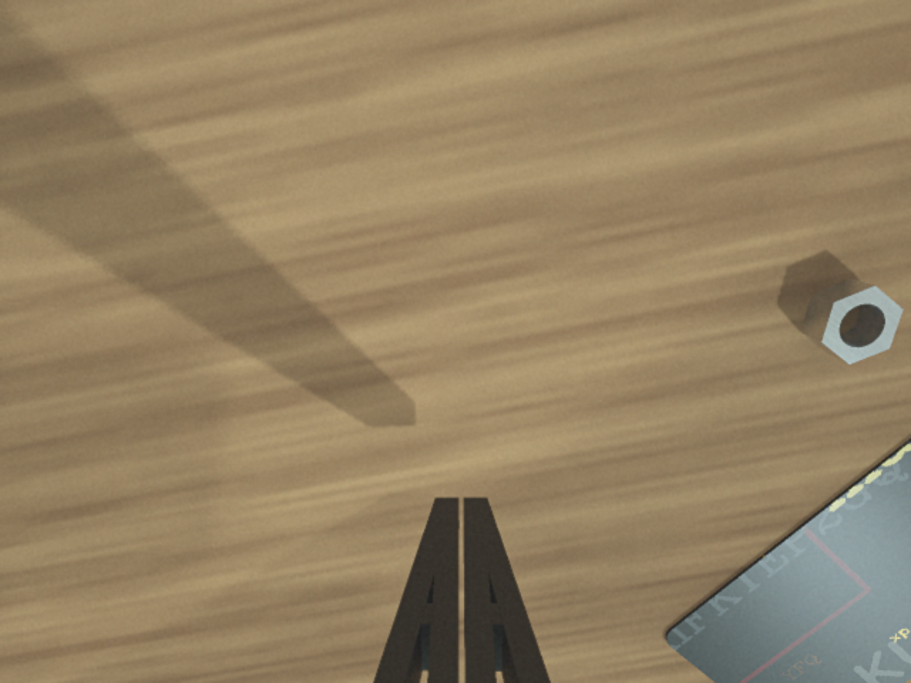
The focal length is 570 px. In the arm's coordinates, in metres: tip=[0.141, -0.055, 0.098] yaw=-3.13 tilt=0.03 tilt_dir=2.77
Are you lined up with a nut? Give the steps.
Nut: at (866, 327)
Spot straight below the gripper: (459, 465)
Error right in the picture ≈ 0.076 m
Error up in the picture ≈ 0.029 m
Picture right, in the arm's axes = (cos(yaw), sin(yaw)) = (cos(-3.13), sin(-3.13)) = (-1.000, -0.012)
Picture up, in the arm's axes = (-sin(yaw), cos(yaw)) = (0.012, -1.000)
Move = error right × picture right + error up × picture up = 0.076 × (-1.000, -0.012) + 0.029 × (0.012, -1.000) = (-0.076, -0.030) m
Goal = tip + move = (0.141, -0.055) + (-0.076, -0.030) = (0.065, -0.085) m
Distance to move = √((-0.076)² + (-0.030)²) = 0.082 m
Lined up (within 0.02 m)? 0.082 ≥ 0.02, so no
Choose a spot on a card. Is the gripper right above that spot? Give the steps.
Card: at (819, 595)
Spot straight below the gripper: (459, 465)
Error right in the picture ≈ 0.081 m
Error up in the picture ≈ -0.034 m
Picture right, in the arm's axes = (cos(yaw), sin(yaw)) = (cos(-3.13), sin(-3.13)) = (-1.000, -0.012)
Picture up, in the arm's axes = (-sin(yaw), cos(yaw)) = (0.012, -1.000)
Move = error right × picture right + error up × picture up = 0.081 × (-1.000, -0.012) + (-0.034) × (0.012, -1.000) = (-0.081, 0.033) m
Goal = tip + move = (0.141, -0.055) + (-0.081, 0.033) = (0.060, -0.022) m
Distance to move = √((-0.081)² + 0.033²) = 0.087 m
Lined up (within 0.02 m)? 0.087 ≥ 0.02, so no
